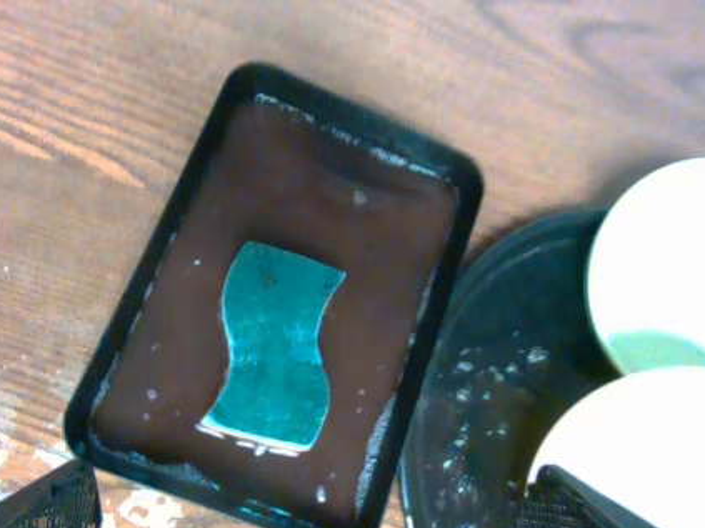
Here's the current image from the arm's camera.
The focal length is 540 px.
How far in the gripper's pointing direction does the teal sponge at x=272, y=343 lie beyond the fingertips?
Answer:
22.8 centimetres.
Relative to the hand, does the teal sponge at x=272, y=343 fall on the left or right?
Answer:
Left.
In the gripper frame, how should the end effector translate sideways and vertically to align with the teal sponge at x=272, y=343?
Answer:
2.7 centimetres to the left; 10.6 centimetres down.
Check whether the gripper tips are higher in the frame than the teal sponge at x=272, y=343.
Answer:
No.
